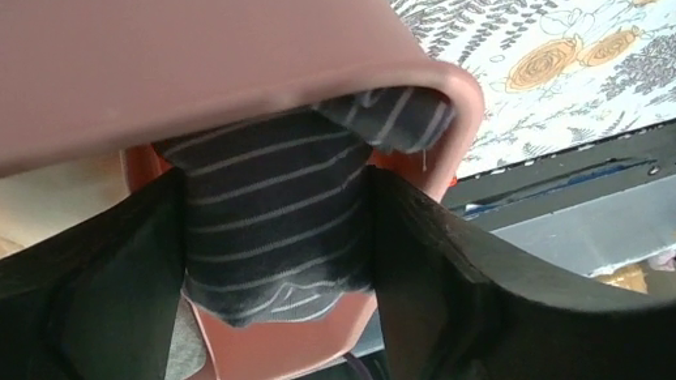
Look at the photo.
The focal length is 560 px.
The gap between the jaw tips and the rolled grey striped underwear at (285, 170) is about 4 cm.
